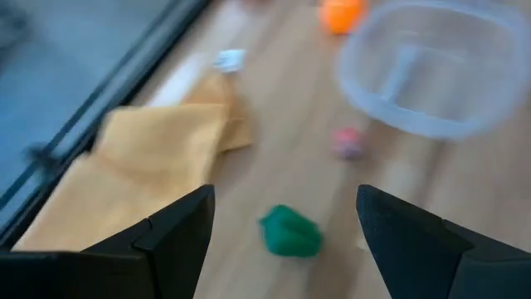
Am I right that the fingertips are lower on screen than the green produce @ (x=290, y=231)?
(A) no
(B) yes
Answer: A
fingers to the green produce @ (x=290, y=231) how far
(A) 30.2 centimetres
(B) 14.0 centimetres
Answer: B
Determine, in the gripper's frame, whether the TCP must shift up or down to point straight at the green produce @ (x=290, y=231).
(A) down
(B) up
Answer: A
